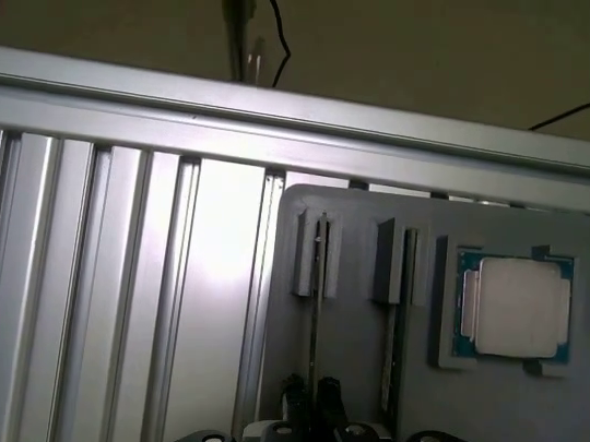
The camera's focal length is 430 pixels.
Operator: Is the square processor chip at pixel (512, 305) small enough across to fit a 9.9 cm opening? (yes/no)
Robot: Yes.
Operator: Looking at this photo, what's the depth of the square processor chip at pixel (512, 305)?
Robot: Looks like 182 mm.
